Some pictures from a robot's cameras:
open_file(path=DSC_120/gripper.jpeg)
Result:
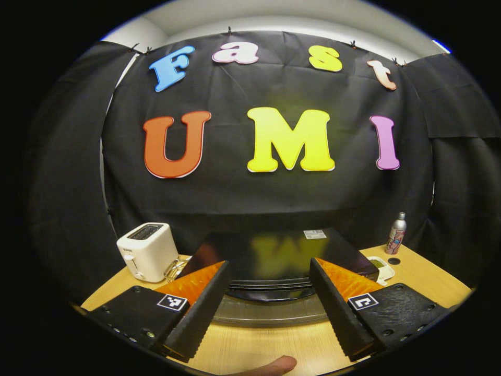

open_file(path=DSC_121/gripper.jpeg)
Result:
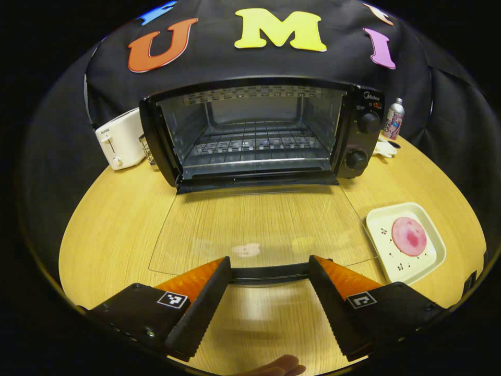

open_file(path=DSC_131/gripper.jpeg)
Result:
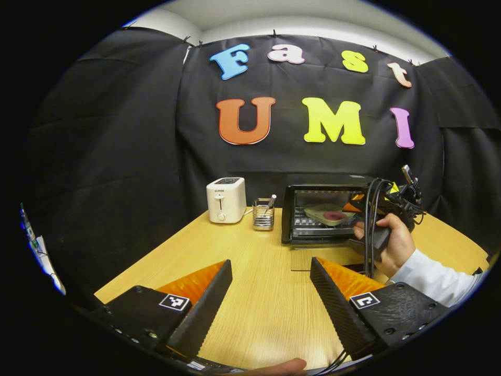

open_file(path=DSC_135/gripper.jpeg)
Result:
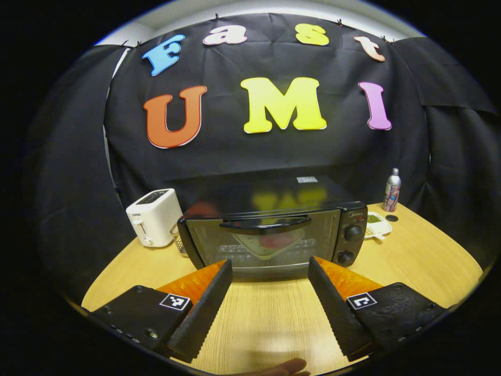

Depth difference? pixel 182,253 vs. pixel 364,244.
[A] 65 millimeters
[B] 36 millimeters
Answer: A
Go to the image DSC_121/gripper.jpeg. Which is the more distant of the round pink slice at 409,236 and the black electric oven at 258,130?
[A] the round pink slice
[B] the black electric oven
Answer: B
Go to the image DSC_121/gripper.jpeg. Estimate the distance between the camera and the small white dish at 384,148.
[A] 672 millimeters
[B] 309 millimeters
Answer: B
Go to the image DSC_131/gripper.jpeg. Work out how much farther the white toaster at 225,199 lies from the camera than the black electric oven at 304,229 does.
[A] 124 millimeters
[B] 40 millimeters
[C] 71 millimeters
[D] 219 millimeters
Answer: A
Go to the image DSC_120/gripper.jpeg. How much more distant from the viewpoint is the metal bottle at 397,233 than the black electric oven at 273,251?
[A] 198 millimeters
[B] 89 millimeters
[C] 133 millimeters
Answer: B
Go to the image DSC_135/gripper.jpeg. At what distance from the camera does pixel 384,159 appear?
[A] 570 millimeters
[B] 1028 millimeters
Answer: A
